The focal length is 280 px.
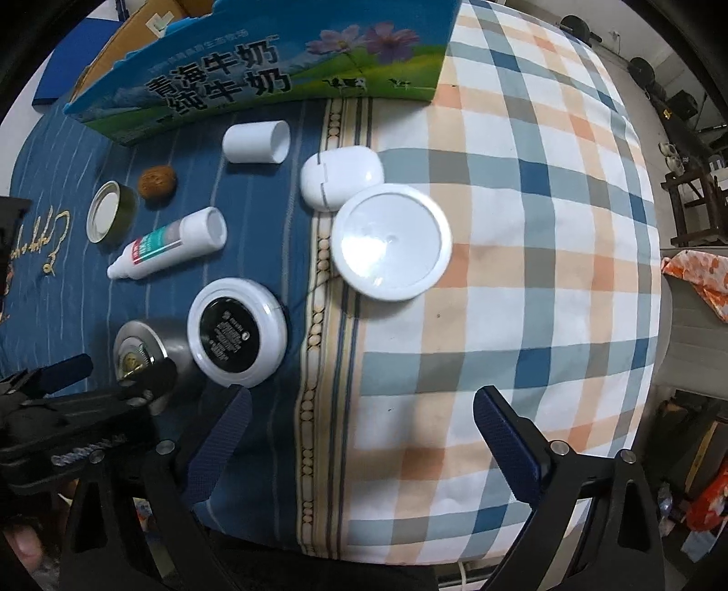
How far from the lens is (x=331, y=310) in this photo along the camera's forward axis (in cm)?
18.1

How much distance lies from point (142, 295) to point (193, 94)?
0.568 ft

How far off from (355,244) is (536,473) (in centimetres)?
13.5

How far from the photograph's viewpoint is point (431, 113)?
0.582ft

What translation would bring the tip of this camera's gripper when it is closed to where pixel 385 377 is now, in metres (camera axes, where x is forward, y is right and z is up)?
(0.050, 0.013, -0.009)

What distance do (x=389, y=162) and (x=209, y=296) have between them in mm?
151

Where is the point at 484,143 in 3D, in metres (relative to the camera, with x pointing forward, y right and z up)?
(0.176, 0.094, 0.127)

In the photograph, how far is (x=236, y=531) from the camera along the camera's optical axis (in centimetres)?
18.2

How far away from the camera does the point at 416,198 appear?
0.494 feet

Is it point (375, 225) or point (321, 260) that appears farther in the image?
point (321, 260)

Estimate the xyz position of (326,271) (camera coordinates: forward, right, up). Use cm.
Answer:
(18.1, -2.4, 2.3)

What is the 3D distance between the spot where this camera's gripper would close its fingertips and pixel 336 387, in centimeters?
5.7

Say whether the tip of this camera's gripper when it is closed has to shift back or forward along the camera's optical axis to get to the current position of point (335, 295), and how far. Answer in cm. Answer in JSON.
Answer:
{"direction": "forward", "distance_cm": 5.2}

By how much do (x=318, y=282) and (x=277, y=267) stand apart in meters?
0.031

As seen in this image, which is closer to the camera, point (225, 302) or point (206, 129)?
point (225, 302)

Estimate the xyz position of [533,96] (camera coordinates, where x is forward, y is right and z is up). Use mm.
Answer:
(173, 164, 203)

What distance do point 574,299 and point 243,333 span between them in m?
0.238

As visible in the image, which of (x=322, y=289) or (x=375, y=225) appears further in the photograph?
(x=322, y=289)

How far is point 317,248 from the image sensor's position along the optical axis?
181 mm

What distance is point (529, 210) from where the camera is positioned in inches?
6.88

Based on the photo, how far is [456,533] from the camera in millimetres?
176

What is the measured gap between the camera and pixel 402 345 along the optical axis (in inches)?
7.06

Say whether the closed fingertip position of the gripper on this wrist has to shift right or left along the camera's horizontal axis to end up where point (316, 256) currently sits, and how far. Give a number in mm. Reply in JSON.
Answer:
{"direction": "left", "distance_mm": 32}

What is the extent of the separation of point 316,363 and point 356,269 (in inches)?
2.76

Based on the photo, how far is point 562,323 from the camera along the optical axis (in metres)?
0.174
